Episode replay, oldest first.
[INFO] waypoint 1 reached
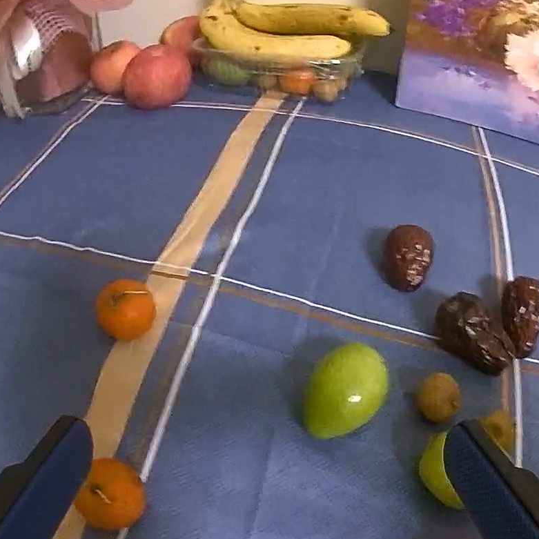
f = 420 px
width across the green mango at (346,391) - 53mm.
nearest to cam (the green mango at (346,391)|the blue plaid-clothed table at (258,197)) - The green mango.
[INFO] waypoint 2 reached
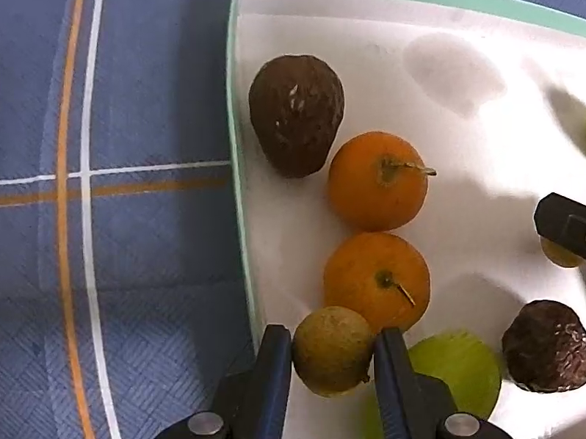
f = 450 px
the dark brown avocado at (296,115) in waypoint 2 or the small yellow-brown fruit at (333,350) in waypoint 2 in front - The small yellow-brown fruit.
